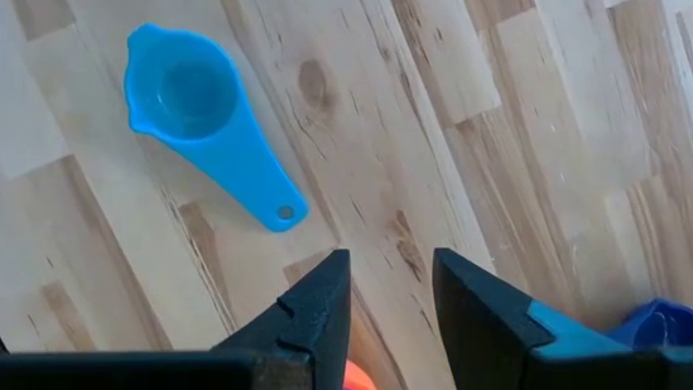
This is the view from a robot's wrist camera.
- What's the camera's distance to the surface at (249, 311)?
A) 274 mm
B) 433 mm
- A)
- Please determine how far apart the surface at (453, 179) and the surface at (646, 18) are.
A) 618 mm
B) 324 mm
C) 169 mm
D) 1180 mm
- C)
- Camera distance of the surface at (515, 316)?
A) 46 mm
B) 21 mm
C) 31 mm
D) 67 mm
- D)
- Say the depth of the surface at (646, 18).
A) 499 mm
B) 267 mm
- B)
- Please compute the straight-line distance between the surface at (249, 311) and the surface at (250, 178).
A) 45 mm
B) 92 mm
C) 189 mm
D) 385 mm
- B)
